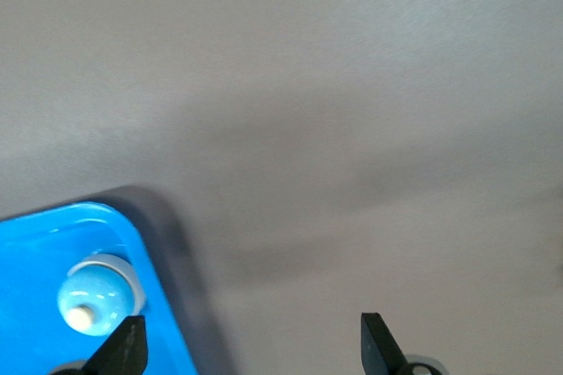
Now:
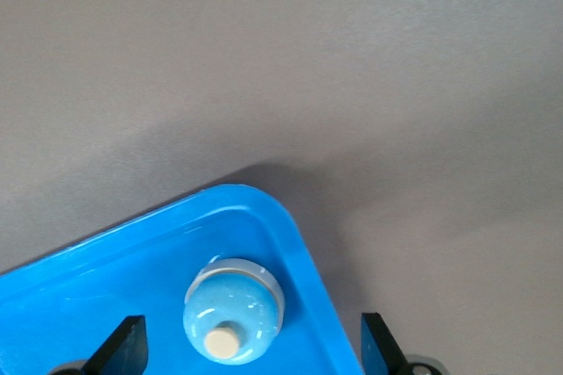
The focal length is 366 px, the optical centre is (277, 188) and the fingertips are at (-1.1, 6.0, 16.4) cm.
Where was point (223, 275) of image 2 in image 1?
[96, 267]
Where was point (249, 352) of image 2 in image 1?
[102, 328]
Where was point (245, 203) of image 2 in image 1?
[105, 218]
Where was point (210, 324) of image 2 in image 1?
[74, 303]
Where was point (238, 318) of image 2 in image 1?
[96, 303]
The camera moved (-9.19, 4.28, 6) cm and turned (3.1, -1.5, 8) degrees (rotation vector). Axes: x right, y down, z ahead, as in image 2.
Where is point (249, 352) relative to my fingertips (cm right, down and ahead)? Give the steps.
Match in image 1: (102, 328)
Lens distortion: small
With the camera's turn undone = (102, 328) rotated by (-3.1, 1.5, -8) degrees = (132, 372)
Parallax in x = 132 - 249 = -117 px
Pixels from centre = 132 - 277 = -145 px
Depth = (focal length * move right - pixels from centre * move ahead) / parallax = (366 * (-9.19) - (-145) * 6) / (-117) = (-3363.54 - (-870)) / (-117) = -2493.54 / (-117) = 21.3 cm
Right of the camera ≈ -1.6 cm
Down from the camera ≈ 9.7 cm
From the fingertips = (right, down, depth) - fingertips = (-1.6, 9.7, 21.3) - (-1.1, 6.0, 16.4) = (-0.5, 3.7, 4.9) cm
If I closed now, would that point be between the fingertips? no
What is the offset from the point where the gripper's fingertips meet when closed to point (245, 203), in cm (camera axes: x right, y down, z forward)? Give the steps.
Match in image 1: (105, 218)
Lens distortion: small
With the camera's turn undone = (105, 218) rotated by (-3.1, 1.5, -8) degrees = (122, 260)
Parallax in x = 122 - 245 = -123 px
Pixels from centre = 122 - 277 = -155 px
Depth = (focal length * move right - pixels from centre * move ahead) / parallax = (366 * (-9.19) - (-155) * 6) / (-123) = (-3363.54 - (-930)) / (-123) = -2433.54 / (-123) = 19.8 cm
Right of the camera = (x - centre x) * depth / focal length = (245 - 277) * 19.8 / 366 = -1.7 cm
Down from the camera = (y - centre y) * depth / focal length = (203 - 188) * 19.8 / 366 = 0.8 cm
From the fingertips = (right, down, depth) - fingertips = (-1.7, 0.8, 19.8) - (-1.1, 6.0, 16.4) = (-0.6, -5.2, 3.4) cm
If I closed now, would that point be between the fingertips? no
